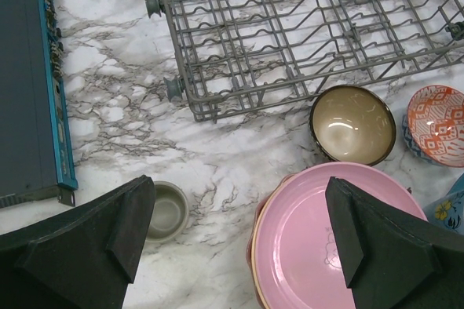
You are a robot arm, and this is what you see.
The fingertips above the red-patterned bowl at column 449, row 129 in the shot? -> no
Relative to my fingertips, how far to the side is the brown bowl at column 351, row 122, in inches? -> right 5.7 inches
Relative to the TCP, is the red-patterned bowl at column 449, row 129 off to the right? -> yes
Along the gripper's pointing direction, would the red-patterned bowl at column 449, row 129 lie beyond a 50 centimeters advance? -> no
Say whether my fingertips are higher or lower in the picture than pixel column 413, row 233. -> higher
